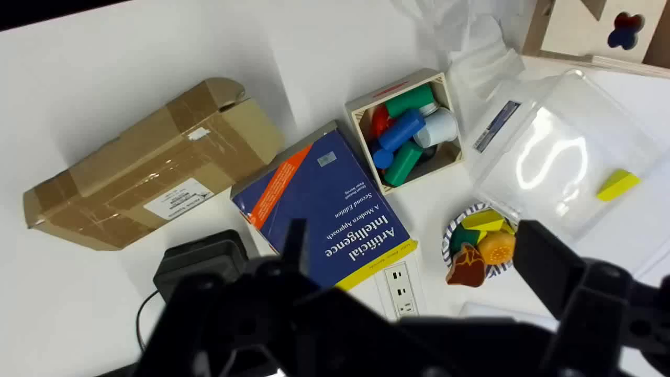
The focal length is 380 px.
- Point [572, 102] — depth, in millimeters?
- 594 mm
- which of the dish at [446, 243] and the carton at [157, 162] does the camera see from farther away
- the dish
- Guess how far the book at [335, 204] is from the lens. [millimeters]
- 552 mm
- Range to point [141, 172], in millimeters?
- 447 mm
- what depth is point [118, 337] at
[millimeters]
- 659 mm
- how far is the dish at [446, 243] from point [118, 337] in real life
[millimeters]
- 577 mm
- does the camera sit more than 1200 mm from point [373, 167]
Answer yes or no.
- no
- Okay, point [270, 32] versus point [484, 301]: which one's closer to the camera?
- point [270, 32]
